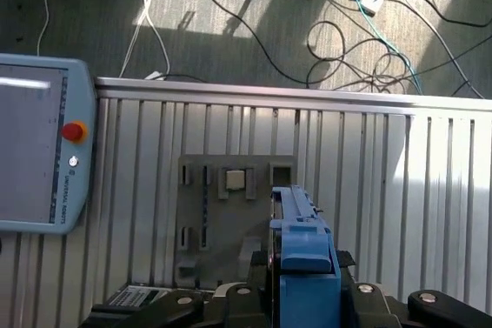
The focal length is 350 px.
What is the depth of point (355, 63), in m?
1.49
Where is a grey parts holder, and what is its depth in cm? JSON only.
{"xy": [196, 209], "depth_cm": 59.9}
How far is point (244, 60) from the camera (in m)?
1.48
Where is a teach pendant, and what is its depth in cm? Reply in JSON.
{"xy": [35, 147], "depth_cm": 57.8}
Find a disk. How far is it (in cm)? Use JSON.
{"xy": [300, 235], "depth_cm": 13.1}
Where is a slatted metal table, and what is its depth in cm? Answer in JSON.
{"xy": [435, 183], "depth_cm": 61.9}
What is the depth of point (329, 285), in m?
0.12
